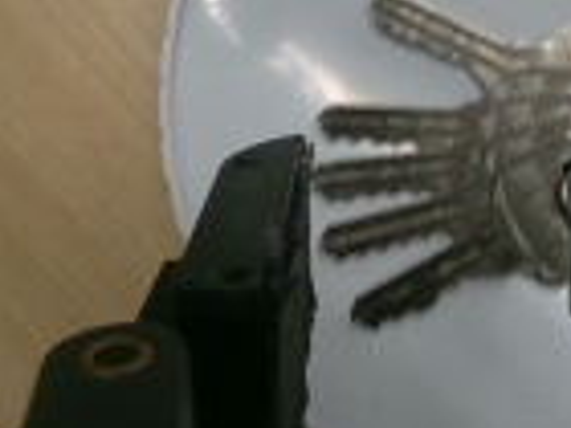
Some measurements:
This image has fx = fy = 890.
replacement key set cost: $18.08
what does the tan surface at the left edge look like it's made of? wood or wood laminate
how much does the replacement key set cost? $18.08
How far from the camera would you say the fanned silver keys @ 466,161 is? about 16 cm
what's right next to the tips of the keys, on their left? the black gripper jaw
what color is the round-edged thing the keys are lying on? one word white
